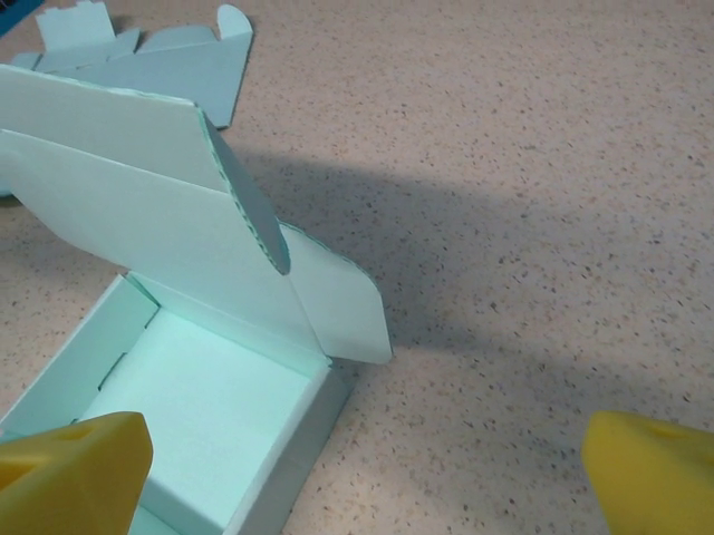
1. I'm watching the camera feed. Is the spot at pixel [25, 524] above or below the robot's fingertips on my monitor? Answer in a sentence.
In the shot, the spot at pixel [25, 524] is below the robot's fingertips.
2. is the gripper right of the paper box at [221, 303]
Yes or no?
Yes.
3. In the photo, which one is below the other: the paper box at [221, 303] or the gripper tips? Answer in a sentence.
The gripper tips appear below the paper box at [221, 303] in the photo.
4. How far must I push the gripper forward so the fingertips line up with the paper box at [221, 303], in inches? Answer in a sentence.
Ignoring sideways offset, the paper box at [221, 303] is ahead of the fingertips along the gripper's pointing direction by 4.7 inches.
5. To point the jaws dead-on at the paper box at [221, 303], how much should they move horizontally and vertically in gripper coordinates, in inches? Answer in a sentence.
The in-plane displacement from the gripper axis to the paper box at [221, 303] amounts to 2.8 inches to the left and 1.5 inches down.
